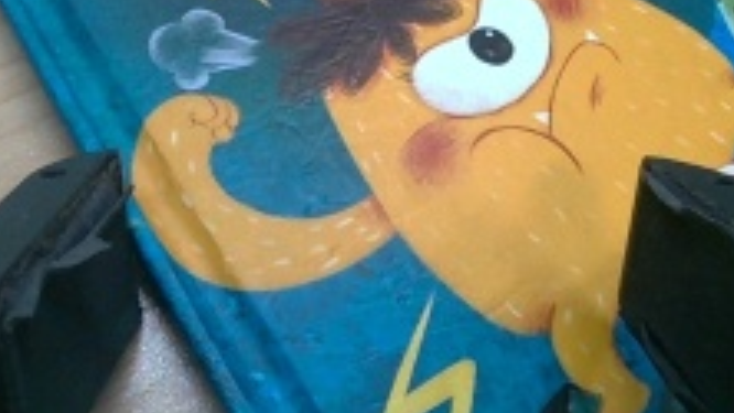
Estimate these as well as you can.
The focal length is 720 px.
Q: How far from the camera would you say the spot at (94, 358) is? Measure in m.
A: 0.079 m.
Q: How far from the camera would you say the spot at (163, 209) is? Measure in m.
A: 0.101 m.
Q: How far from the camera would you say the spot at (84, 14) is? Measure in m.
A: 0.116 m.
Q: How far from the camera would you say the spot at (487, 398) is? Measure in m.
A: 0.093 m.
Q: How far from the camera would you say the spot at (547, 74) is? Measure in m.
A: 0.130 m.
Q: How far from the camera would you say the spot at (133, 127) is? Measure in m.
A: 0.108 m.
